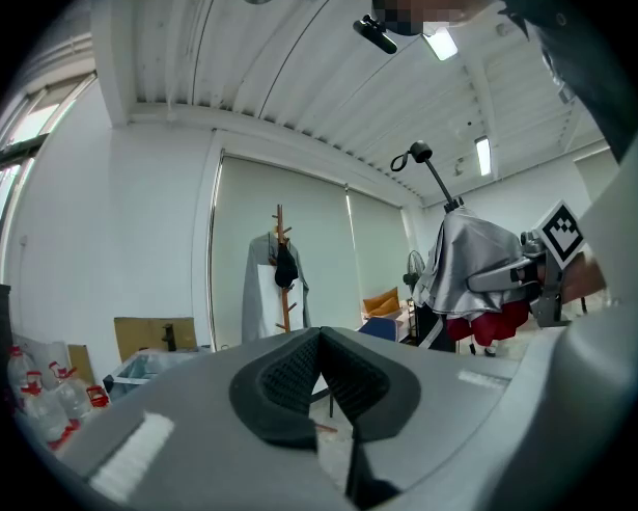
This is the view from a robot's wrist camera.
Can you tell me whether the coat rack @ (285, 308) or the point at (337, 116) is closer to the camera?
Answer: coat rack @ (285, 308)
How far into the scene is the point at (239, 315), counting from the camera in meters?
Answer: 1.17
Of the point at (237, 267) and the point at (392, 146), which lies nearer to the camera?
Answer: point at (237, 267)
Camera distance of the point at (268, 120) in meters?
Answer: 1.36
